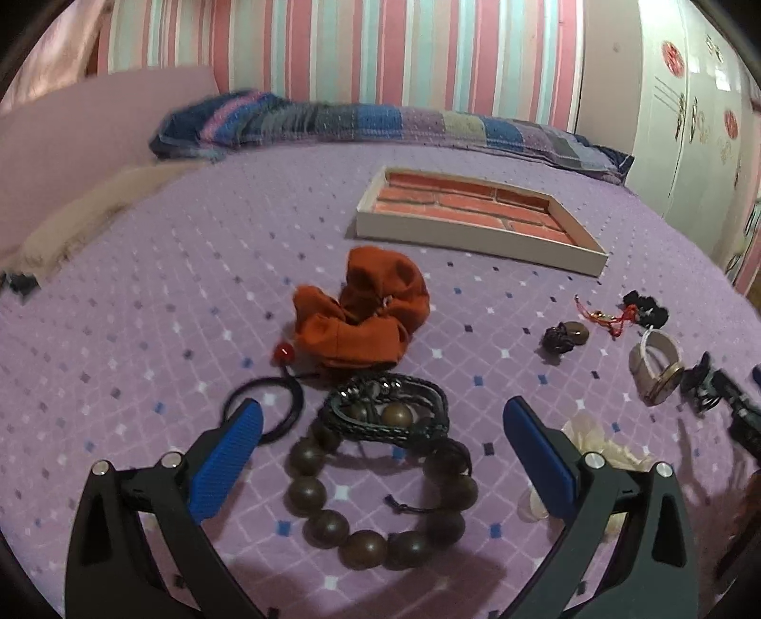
Question: Hey, can you tell me if the orange scrunchie is wider than 0.04 meters?
A. Yes
B. No
Answer: A.

Question: In camera terms, the target is the red bead at (284, 355): what left/right, up/down and forward/back move should the orange scrunchie at (381, 306) make to get there?
A. 0.064 meters to the left, 0.032 meters down and 0.004 meters back
B. 0.064 meters to the right, 0.032 meters up and 0.004 meters back
C. 0.064 meters to the left, 0.032 meters up and 0.004 meters back
D. 0.064 meters to the right, 0.032 meters down and 0.004 meters back
Answer: A.

